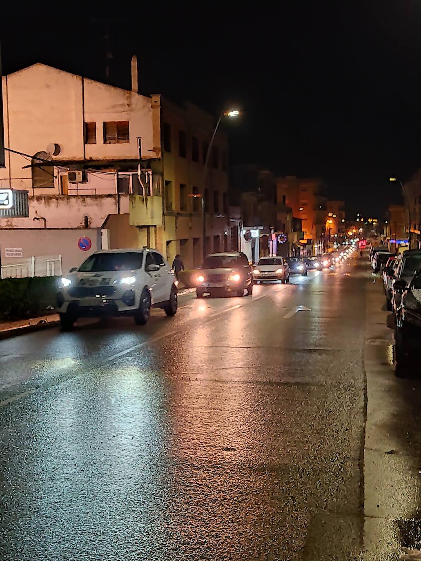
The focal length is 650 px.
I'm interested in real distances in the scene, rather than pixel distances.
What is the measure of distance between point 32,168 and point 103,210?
7021 mm

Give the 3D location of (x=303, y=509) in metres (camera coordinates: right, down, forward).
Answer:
(0.67, 1.65, 4.71)

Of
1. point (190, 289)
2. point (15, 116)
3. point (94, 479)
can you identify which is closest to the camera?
point (94, 479)

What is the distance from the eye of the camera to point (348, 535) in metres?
4.29

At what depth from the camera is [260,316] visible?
17859 mm

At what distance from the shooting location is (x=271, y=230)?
78562mm

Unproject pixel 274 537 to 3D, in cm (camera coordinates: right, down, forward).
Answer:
(42, 168, 426)

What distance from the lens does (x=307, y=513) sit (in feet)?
15.2

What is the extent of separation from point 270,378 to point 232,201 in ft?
172

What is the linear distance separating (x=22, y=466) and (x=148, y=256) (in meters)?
12.0

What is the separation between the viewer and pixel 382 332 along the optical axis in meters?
14.6

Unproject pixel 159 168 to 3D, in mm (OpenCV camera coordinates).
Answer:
(-3038, -6695, 38844)

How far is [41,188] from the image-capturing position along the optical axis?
39438 millimetres

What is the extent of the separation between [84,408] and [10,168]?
35.2 metres

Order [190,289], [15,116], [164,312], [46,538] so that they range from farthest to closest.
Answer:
1. [15,116]
2. [190,289]
3. [164,312]
4. [46,538]

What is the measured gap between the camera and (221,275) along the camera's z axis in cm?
2511

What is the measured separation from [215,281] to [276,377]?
15697 mm

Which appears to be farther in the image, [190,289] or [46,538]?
[190,289]

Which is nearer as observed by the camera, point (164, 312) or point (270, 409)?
point (270, 409)

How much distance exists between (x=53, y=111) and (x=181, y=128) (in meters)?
8.29

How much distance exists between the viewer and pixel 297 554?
159 inches

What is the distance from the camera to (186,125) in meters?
43.7

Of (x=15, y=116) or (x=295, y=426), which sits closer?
(x=295, y=426)
